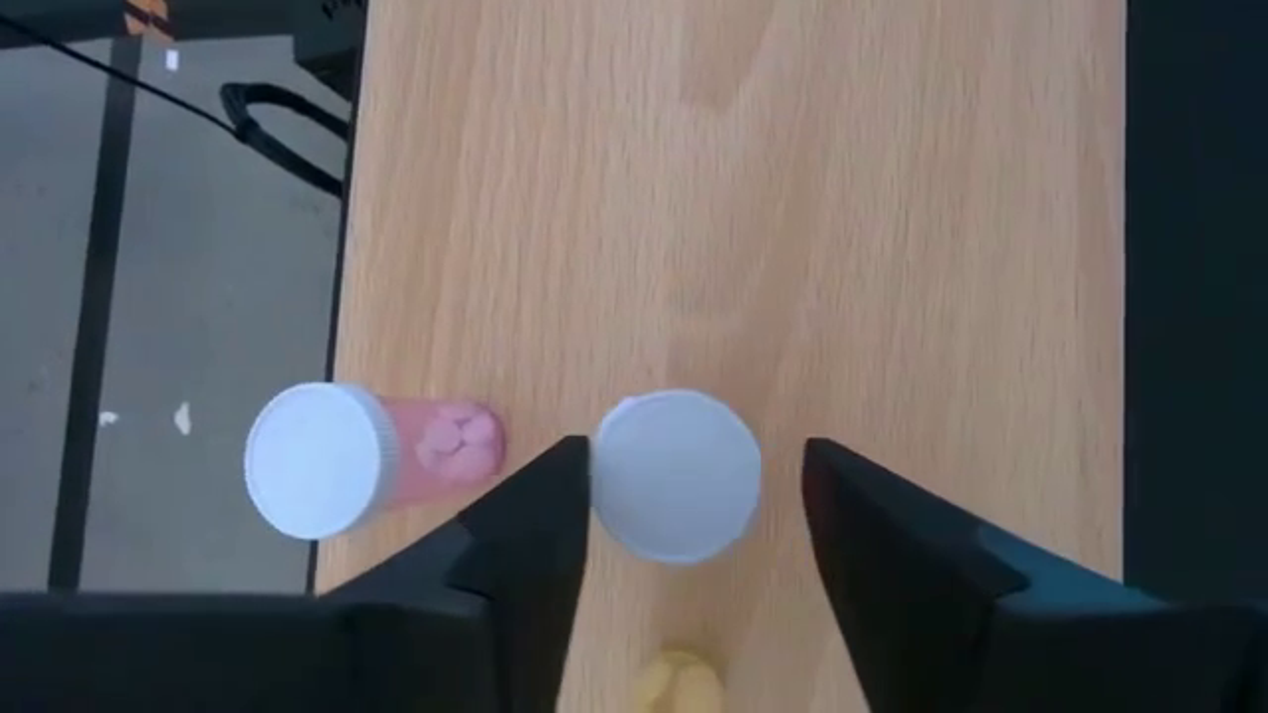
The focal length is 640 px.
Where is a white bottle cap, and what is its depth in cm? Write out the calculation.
Position in the image: (676, 476)
Edge pixels: (676, 391), (676, 563)
Size in the image = 563 − 391 = 172 px
Real size ≈ 2.7 cm
Distance = focal length × real size / size in the image = 640 × 2.7 / 172 = 10.0 cm
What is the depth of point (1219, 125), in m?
0.146
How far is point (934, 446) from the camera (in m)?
0.150
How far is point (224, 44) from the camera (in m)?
1.296
